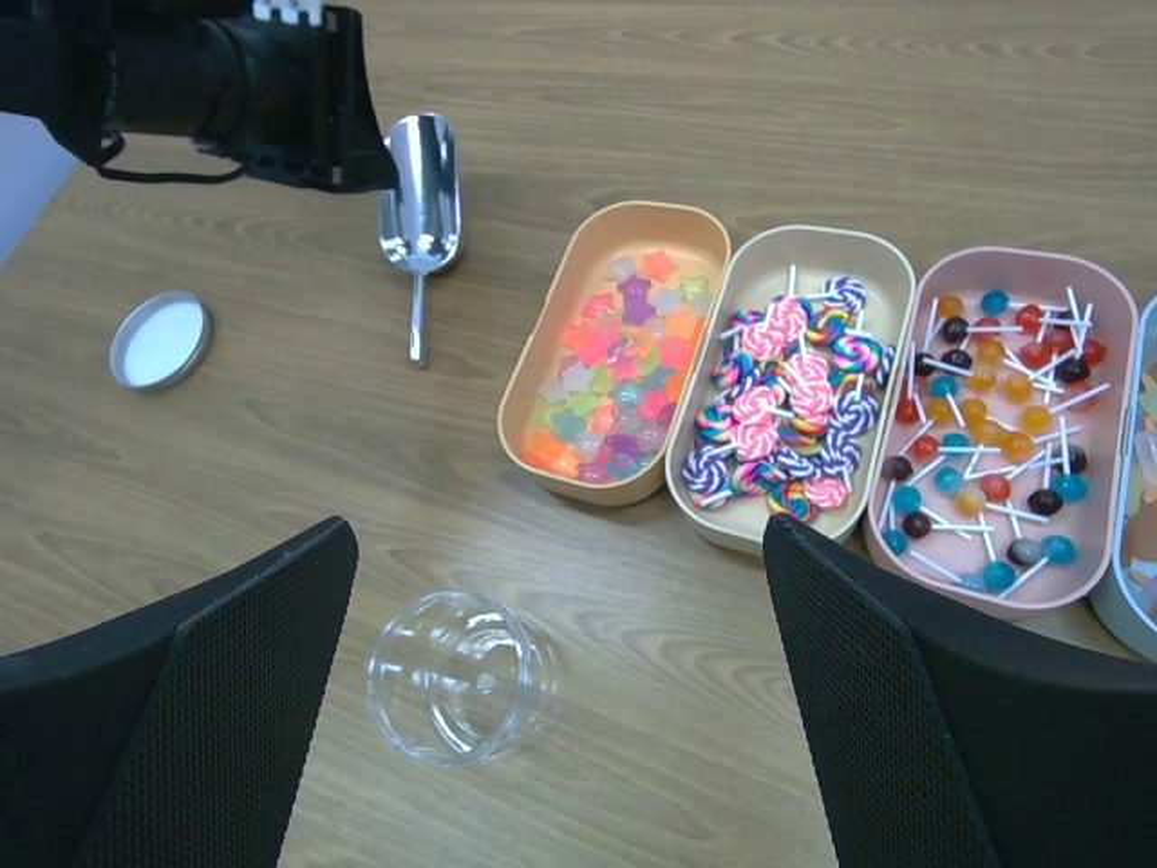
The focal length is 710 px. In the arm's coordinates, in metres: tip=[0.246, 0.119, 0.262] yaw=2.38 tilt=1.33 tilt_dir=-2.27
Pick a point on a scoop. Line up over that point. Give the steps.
Scoop: at (420, 216)
Spot straight below the gripper: (692, 680)
Offset right in the picture ≈ -0.157 m
Offset up in the picture ≈ 0.305 m
Picture right, in the arm's axes = (cos(yaw), sin(yaw)) = (cos(2.38), sin(2.38)) = (-0.724, 0.690)
Picture up, in the arm's axes = (-sin(yaw), cos(yaw)) = (-0.690, -0.724)
Move = offset right × picture right + offset up × picture up = -0.157 × (-0.724, 0.690) + 0.305 × (-0.690, -0.724) = (-0.097, -0.329) m
Target = tip + move = (0.246, 0.119) + (-0.097, -0.329) = (0.149, -0.210) m
Distance to move = √((-0.097)² + (-0.329)²) = 0.343 m
Lined up to begin with (within 0.02 m)? 0.343 ≥ 0.02, so no
